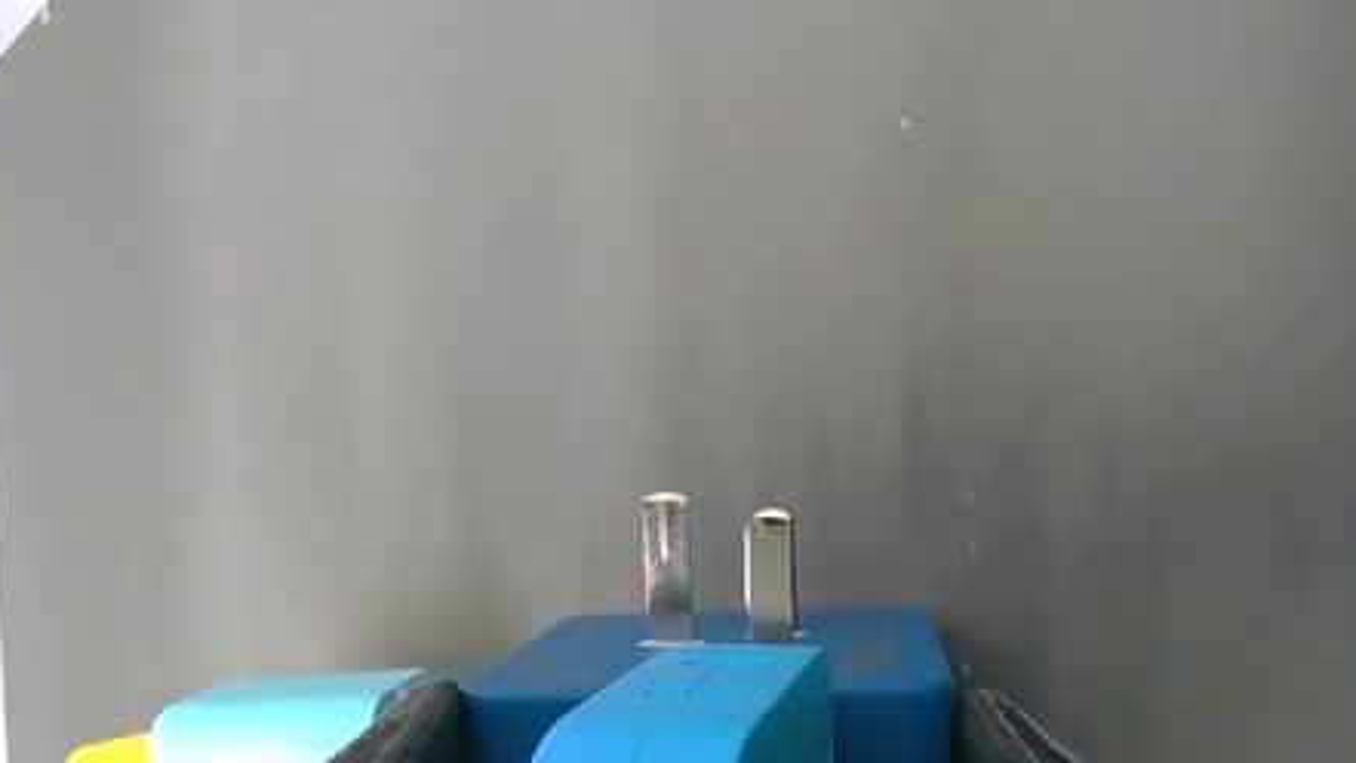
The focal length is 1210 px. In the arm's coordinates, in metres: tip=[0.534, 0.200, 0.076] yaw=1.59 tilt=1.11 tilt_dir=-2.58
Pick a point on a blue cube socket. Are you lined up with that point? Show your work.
Blue cube socket: at (887, 650)
Where the gripper would land if lowered vertically: (722, 715)
Gap right in the image ≈ 0.009 m
Gap up in the image ≈ 0.008 m
Image right, in the arm's axes = (cos(yaw), sin(yaw)) = (cos(1.59), sin(1.59)) = (-0.019, 1.000)
Image up, in the arm's axes = (-sin(yaw), cos(yaw)) = (-1.000, -0.019)
Move = gap right × image right + gap up × image up = 0.009 × (-0.019, 1.000) + 0.008 × (-1.000, -0.019) = (-0.008, 0.009) m
Target = tip + move = (0.534, 0.200) + (-0.008, 0.009) = (0.526, 0.209) m
Distance to move = √((-0.008)² + 0.009²) = 0.012 m
Lined up (within 0.02 m)? 0.012 < 0.02, so yes
